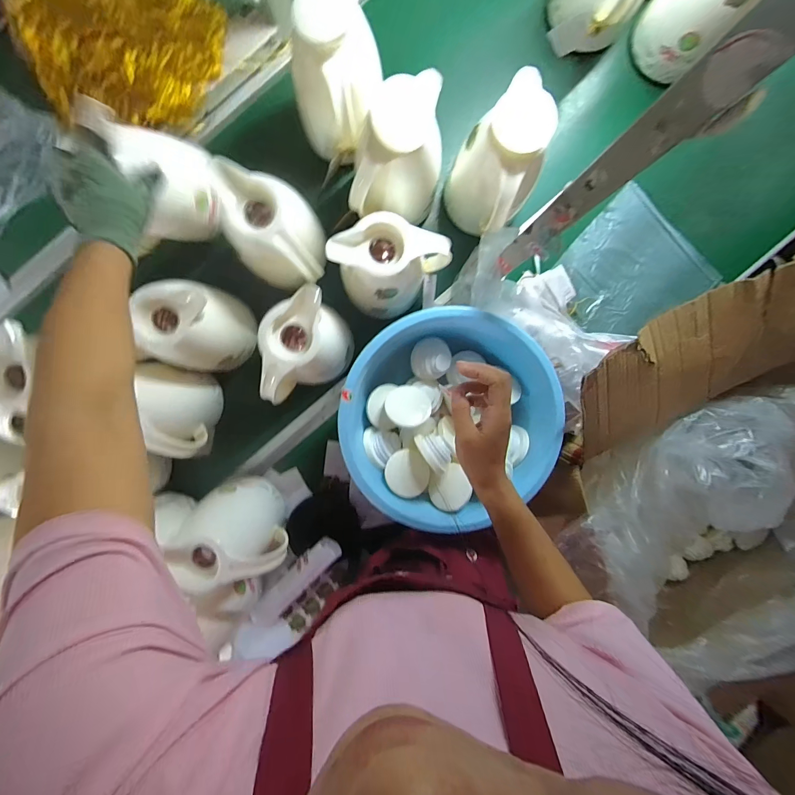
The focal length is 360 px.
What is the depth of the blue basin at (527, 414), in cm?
62.9
